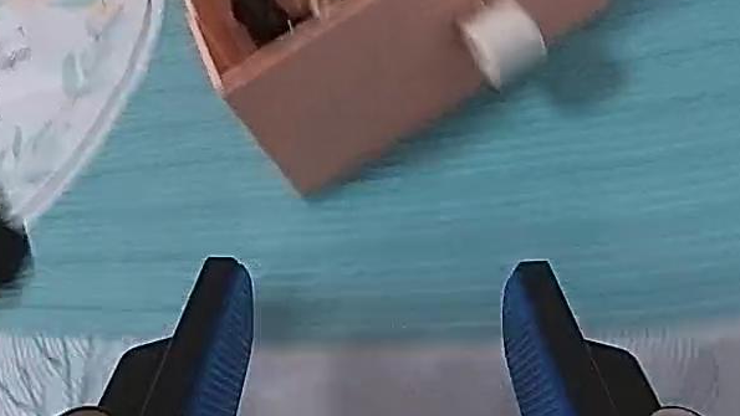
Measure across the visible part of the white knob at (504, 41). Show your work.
True size: about 2.1 cm
Opposite edges: (483, 6), (525, 76)
Size in the image = sqrt((525 - 483)^2 + (76 - 6)^2) = 82 px
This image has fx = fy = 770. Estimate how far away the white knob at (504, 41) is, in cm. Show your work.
Depth = focal length * true size / size in the image = 770 * 2.1 / 82 = 19.7 cm
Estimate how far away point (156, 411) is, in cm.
8.1
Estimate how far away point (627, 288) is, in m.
0.159
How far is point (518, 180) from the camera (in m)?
0.191
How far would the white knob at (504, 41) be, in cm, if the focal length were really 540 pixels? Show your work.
Depth = focal length * true size / size in the image = 540 * 2.1 / 82 = 13.8 cm
